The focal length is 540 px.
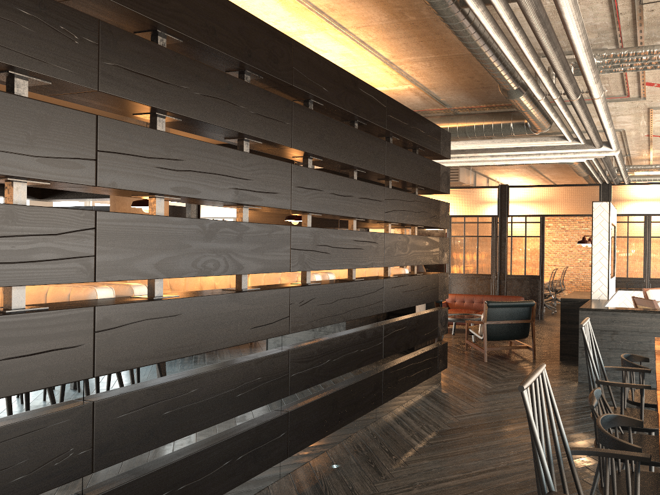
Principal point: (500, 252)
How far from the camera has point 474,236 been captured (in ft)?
38.7

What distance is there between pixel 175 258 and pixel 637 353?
4.54 meters

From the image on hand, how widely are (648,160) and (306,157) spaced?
7.19m

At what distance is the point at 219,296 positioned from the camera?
2787mm

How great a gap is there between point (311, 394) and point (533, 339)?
13.0 ft

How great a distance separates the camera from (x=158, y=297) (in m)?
2.53

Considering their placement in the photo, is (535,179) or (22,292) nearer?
(22,292)

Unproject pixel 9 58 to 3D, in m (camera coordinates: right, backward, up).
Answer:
(-1.71, -1.86, 0.67)

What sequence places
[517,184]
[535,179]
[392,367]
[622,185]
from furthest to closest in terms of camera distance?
[517,184] → [535,179] → [622,185] → [392,367]

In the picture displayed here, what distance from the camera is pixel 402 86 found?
17.8 ft

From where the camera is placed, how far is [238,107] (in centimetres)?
290

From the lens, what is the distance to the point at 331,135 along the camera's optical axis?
3.74 metres

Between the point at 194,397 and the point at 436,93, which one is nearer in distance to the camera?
the point at 194,397

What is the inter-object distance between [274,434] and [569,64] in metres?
3.30

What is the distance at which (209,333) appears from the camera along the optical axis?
2.73 metres

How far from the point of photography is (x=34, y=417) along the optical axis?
1.96 m

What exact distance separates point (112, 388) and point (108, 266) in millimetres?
535

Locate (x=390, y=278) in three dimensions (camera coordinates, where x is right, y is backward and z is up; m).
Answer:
(-0.94, -4.61, -0.22)

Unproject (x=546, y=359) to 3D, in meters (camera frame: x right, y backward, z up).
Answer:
(0.63, -7.19, -1.43)

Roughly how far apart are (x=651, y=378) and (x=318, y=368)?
3.57 metres

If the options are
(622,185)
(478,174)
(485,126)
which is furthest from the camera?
(478,174)

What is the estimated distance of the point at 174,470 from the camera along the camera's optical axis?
8.34 ft
